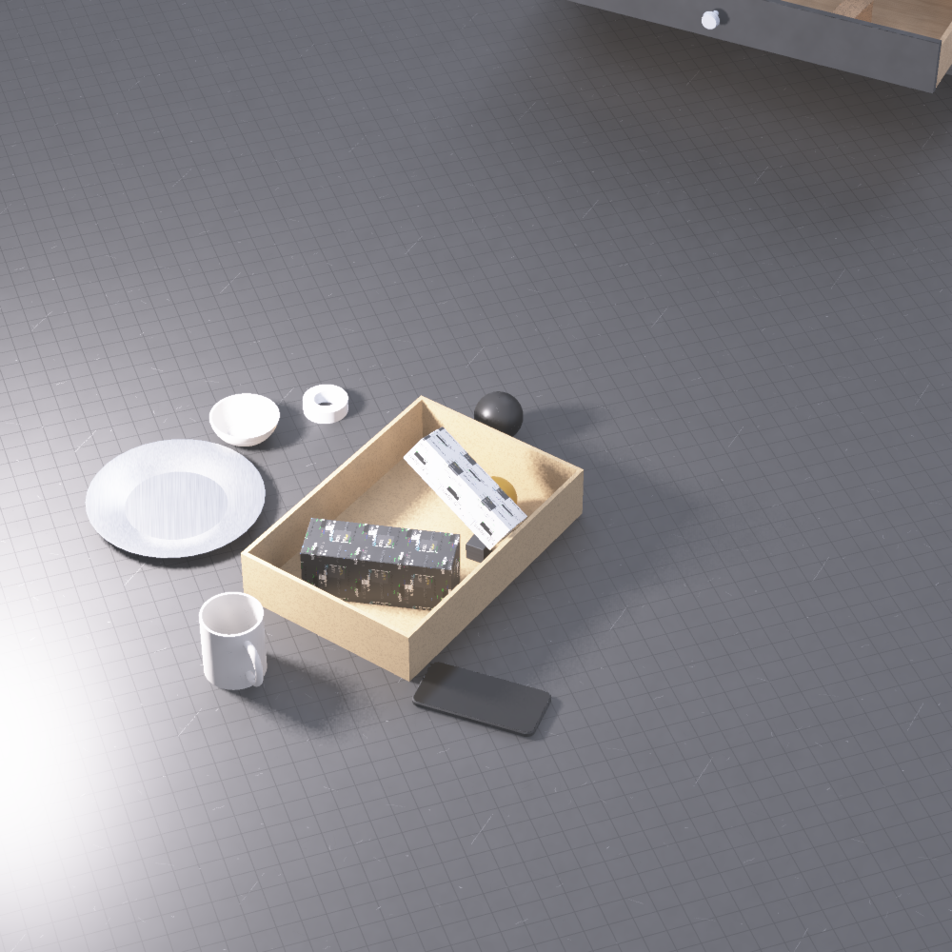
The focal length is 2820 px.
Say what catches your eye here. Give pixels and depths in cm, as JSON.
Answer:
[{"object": "bowl", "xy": [244, 419], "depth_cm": 382.6}, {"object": "ball", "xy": [500, 412], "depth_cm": 375.5}]

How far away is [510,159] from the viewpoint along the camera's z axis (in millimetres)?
4301

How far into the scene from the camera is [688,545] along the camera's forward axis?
3.645m

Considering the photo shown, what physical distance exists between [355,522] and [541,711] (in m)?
0.420

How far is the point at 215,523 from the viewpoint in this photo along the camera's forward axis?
3.671m

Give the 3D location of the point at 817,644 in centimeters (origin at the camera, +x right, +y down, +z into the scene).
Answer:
(42.4, 20.9, 350.8)

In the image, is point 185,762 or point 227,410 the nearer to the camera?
point 185,762

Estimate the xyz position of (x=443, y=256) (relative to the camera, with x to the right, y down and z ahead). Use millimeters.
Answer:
(-48, -320, 4114)

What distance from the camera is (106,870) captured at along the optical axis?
3.230 meters

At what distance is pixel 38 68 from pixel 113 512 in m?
1.094

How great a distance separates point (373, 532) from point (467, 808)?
1.374ft

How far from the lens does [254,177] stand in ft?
13.993

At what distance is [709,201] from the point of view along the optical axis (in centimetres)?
421.8

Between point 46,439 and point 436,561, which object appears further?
point 46,439

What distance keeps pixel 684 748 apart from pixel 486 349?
79.9 centimetres

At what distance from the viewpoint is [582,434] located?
12.505ft

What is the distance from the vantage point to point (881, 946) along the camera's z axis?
3.145m

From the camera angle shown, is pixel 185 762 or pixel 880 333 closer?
pixel 185 762
